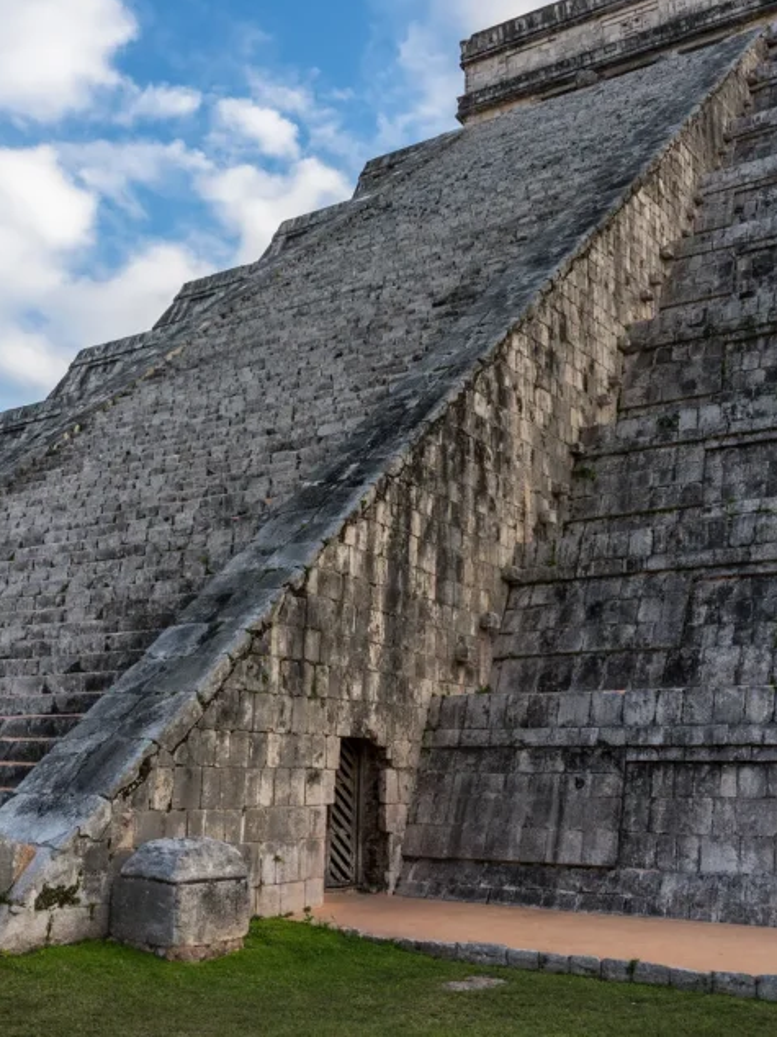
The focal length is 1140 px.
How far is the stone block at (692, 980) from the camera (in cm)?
576.2
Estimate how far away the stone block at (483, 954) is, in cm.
646.1
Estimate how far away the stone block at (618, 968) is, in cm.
600.8
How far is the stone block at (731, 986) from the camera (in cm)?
564.5
